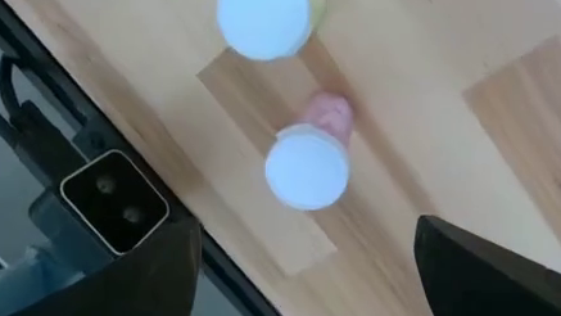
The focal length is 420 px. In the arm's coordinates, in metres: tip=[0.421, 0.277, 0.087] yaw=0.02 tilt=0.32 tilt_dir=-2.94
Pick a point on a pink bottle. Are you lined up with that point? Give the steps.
Pink bottle: at (307, 168)
Spot straight below the gripper: (323, 196)
Gap right in the picture ~ -0.006 m
Gap up in the picture ~ 0.009 m
Picture right, in the arm's axes = (cos(yaw), sin(yaw)) = (cos(0.02), sin(0.02)) = (1.000, 0.020)
Picture up, in the arm's axes = (-sin(yaw), cos(yaw)) = (-0.020, 1.000)
Move = gap right * picture right + gap up * picture up = -0.006 * (1.000, 0.020) + 0.009 * (-0.020, 1.000) = (-0.006, 0.009) m
Goal = tip + move = (0.421, 0.277) + (-0.006, 0.009) = (0.415, 0.286) m
Distance to move = sqrt((-0.006)**2 + 0.009**2) = 0.011 m
Lined up (within 0.02 m)? 0.011 < 0.02, so yes
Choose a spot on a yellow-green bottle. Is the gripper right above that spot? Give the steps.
Yellow-green bottle: at (263, 10)
Spot straight below the gripper: (323, 196)
Gap right in the picture ~ -0.020 m
Gap up in the picture ~ 0.053 m
Picture right, in the arm's axes = (cos(yaw), sin(yaw)) = (cos(0.02), sin(0.02)) = (1.000, 0.020)
Picture up, in the arm's axes = (-sin(yaw), cos(yaw)) = (-0.020, 1.000)
Move = gap right * picture right + gap up * picture up = -0.020 * (1.000, 0.020) + 0.053 * (-0.020, 1.000) = (-0.021, 0.053) m
Goal = tip + move = (0.421, 0.277) + (-0.021, 0.053) = (0.400, 0.330) m
Distance to move = sqrt((-0.021)**2 + 0.053**2) = 0.057 m
Lined up (within 0.02 m)? 0.057 >= 0.02, so no
